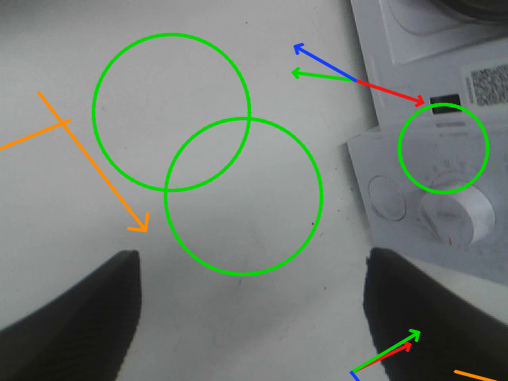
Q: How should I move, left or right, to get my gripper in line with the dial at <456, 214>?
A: Right.
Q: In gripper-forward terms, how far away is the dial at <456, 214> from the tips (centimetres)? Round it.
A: 9 cm.
